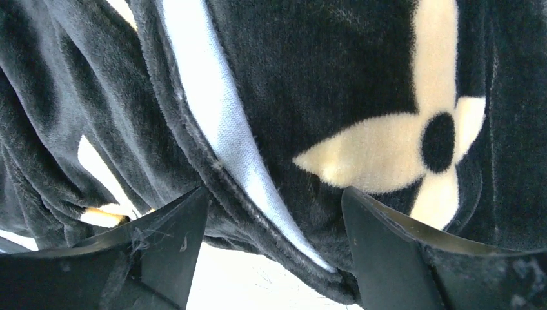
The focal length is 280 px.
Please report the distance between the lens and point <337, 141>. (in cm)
10.2 cm.
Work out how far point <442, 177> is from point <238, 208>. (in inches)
3.1 in.
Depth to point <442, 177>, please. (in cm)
10.8 cm.
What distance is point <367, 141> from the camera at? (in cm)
10.2 cm.
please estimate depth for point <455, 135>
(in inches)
4.1 in.
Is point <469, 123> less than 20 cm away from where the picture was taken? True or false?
True.
